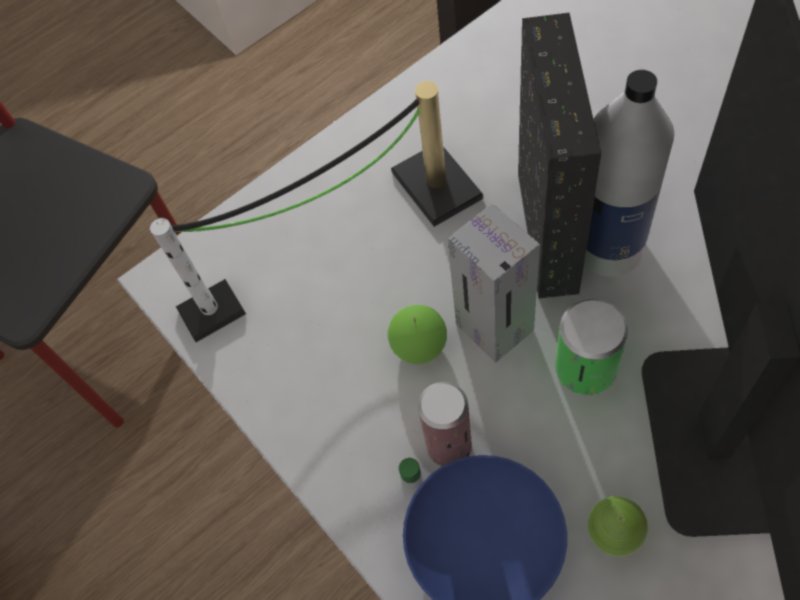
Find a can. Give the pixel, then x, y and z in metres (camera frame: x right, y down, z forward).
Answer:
(590, 346), at (0.207, 0.051, 0.972)

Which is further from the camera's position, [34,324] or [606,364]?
[34,324]

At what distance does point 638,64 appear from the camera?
1.30 m

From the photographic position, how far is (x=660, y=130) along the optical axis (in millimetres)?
919

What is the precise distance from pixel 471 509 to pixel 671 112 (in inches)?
24.80

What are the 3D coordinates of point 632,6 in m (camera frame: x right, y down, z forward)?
(0.352, -0.444, 1.352)

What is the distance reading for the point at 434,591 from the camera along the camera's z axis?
37.15 inches

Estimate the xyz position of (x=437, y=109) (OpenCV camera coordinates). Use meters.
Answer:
(0.045, -0.230, 1.078)

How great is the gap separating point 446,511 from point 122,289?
1.48 metres

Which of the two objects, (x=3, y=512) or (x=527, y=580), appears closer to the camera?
(x=527, y=580)

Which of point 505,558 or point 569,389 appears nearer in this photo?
point 505,558

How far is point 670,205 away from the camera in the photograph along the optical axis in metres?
1.18

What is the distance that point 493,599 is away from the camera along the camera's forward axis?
94.9 cm

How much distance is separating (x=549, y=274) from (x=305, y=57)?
1695 millimetres

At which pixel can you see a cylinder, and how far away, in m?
(409, 470), 1.018 m

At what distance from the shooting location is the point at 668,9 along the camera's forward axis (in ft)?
4.40

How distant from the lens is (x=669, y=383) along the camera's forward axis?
3.438 ft

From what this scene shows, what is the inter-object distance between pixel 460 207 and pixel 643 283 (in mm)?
257

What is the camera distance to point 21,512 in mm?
1994
